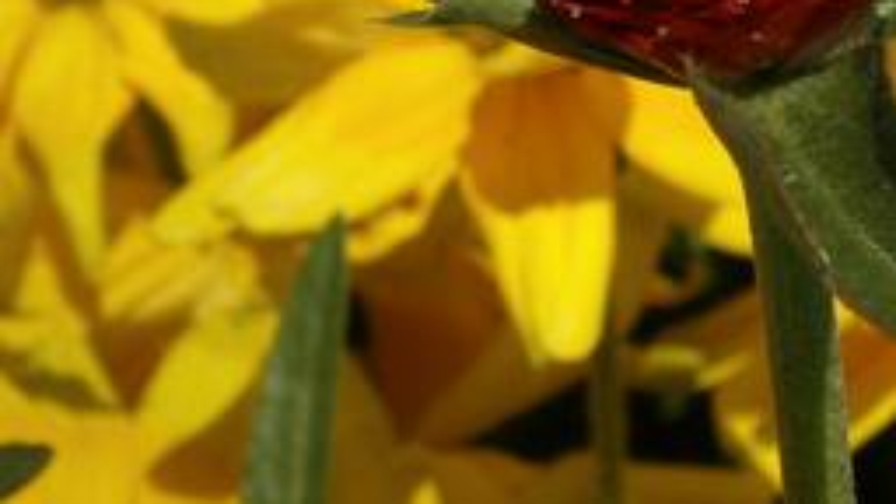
Prompt: dist the surface at x=470, y=397 to the yellow petal at x=337, y=148 (mm)? Answer in a sentence.
Response: The surface at x=470, y=397 and the yellow petal at x=337, y=148 are 41 mm apart.

Prompt: Tell me how far into the scene the yellow petal at x=337, y=148 sits, measured from the camera. (Unit: mm) Answer in a sentence.
Response: The picture puts the yellow petal at x=337, y=148 at a depth of 540 mm.

Prompt: Please report the distance between the lens and the surface at x=159, y=285. (Unit: mm) Answer in a sentence.
Response: Seen from the camera, the surface at x=159, y=285 lies at a depth of 569 mm.

Prompt: Compute the depth of the surface at x=470, y=397 in camera coordinates. (Unit: mm) Answer in a sentence.
Response: By my estimate, the surface at x=470, y=397 is 566 mm from the camera.

